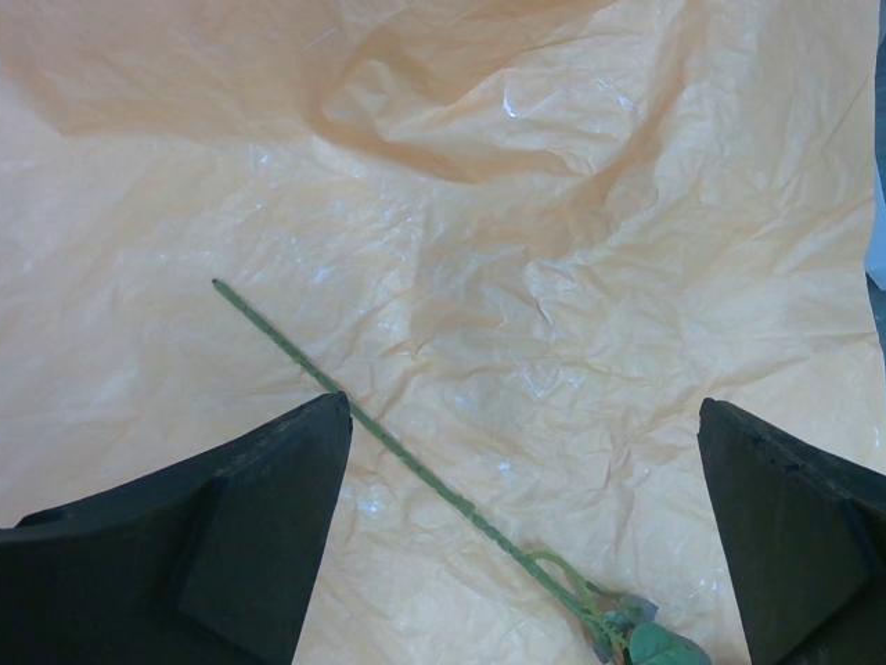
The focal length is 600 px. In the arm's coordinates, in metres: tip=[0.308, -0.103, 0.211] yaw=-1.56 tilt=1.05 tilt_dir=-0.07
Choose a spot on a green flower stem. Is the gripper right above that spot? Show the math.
Green flower stem: pixel (461, 504)
Spot straight below the gripper: (476, 425)
Error right in the image ≈ -0.008 m
Error up in the image ≈ -0.043 m
Image right, in the arm's axes = (cos(yaw), sin(yaw)) = (cos(-1.56), sin(-1.56)) = (0.011, -1.000)
Image up, in the arm's axes = (-sin(yaw), cos(yaw)) = (1.000, 0.011)
Move = error right × image right + error up × image up = -0.008 × (0.011, -1.000) + (-0.043) × (1.000, 0.011) = (-0.043, 0.008) m
New position = tip + move = (0.308, -0.103) + (-0.043, 0.008) = (0.265, -0.095) m
Distance to move = √((-0.043)² + 0.008²) = 0.044 m
Lined up (within 0.02 m)? 0.044 ≥ 0.02, so no
